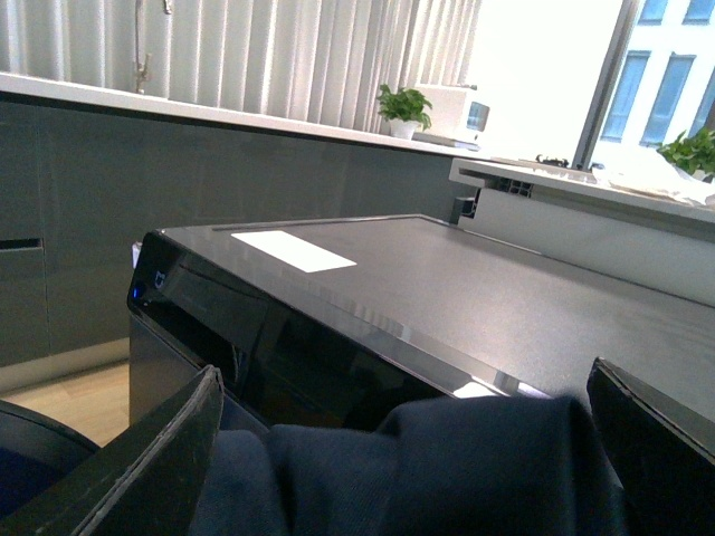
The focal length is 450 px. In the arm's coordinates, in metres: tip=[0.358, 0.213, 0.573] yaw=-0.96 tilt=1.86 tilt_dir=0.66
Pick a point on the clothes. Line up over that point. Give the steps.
Clothes: at (447, 468)
Where the gripper would land: (362, 510)
Offset right in the picture ≈ 0.017 m
Offset up in the picture ≈ -0.001 m
Picture right, in the arm's axes = (cos(yaw), sin(yaw)) = (cos(-0.96), sin(-0.96)) = (0.574, -0.819)
Picture up, in the arm's axes = (-sin(yaw), cos(yaw)) = (0.819, 0.574)
Move = offset right · picture right + offset up · picture up = 0.017 · (0.574, -0.819) + (-0.001) · (0.819, 0.574) = (0.009, -0.014) m
Target = tip + move = (0.358, 0.213) + (0.009, -0.014) = (0.367, 0.199) m
Distance to move = √(0.009² + (-0.014)²) = 0.017 m
Already lined up (within 0.02 m)? 0.017 < 0.02, so yes
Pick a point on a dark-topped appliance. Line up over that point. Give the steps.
Dark-topped appliance: at (469, 279)
Where the gripper would land: (362, 510)
Offset right in the picture ≈ 0.136 m
Offset up in the picture ≈ 0.409 m
Picture right, in the arm's axes = (cos(yaw), sin(yaw)) = (cos(-0.96), sin(-0.96)) = (0.574, -0.819)
Picture up, in the arm's axes = (-sin(yaw), cos(yaw)) = (0.819, 0.574)
Move = offset right · picture right + offset up · picture up = 0.136 · (0.574, -0.819) + 0.409 · (0.819, 0.574) = (0.413, 0.123) m
Target = tip + move = (0.358, 0.213) + (0.413, 0.123) = (0.771, 0.336) m
Distance to move = √(0.413² + 0.123²) = 0.431 m
Already lined up (within 0.02 m)? 0.431 ≥ 0.02, so no
